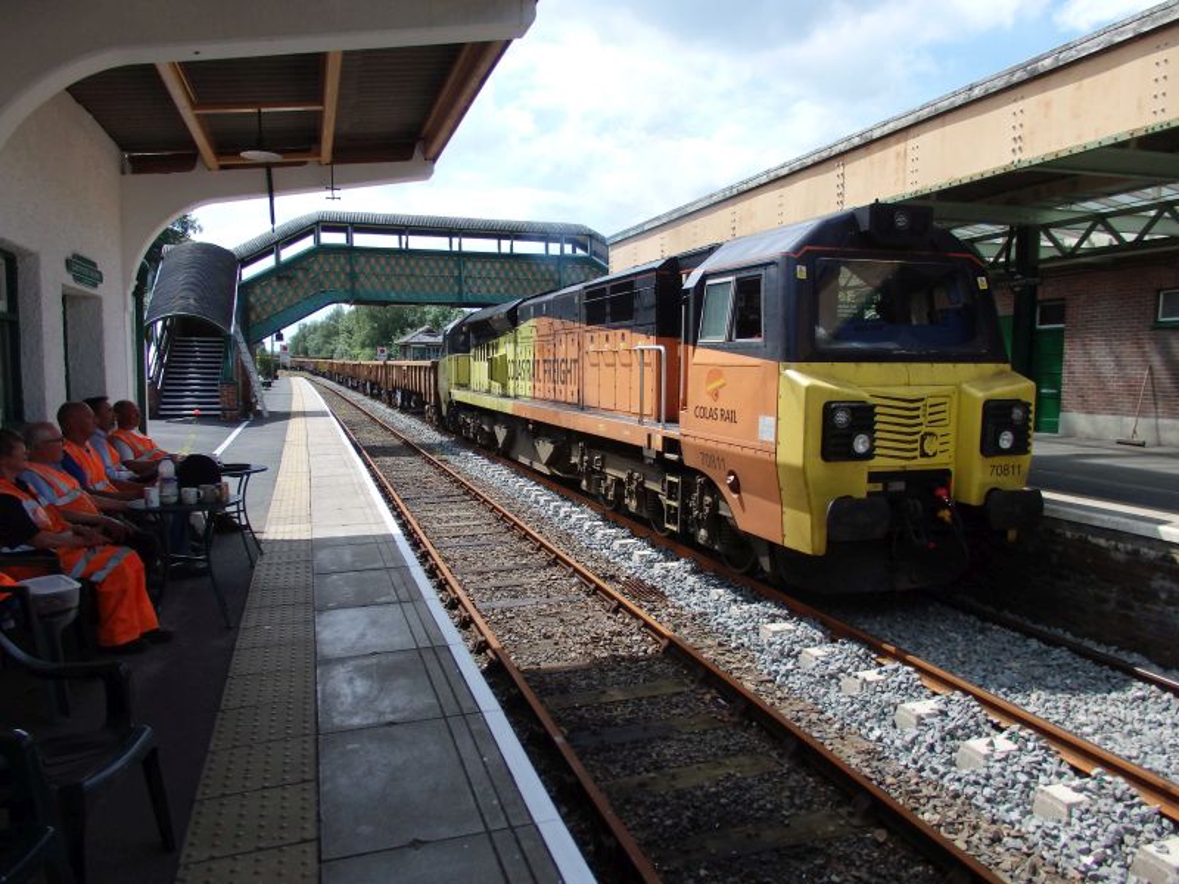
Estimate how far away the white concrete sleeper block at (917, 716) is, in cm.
493.0
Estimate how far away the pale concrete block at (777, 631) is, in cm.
627.7
